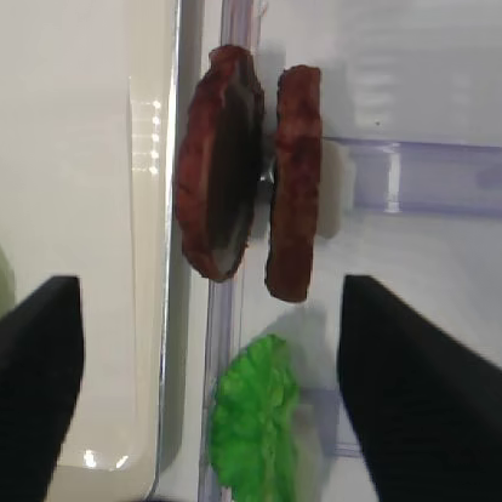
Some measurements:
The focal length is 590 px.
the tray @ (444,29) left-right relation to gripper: right
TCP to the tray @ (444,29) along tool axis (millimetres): 173
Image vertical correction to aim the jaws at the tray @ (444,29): up
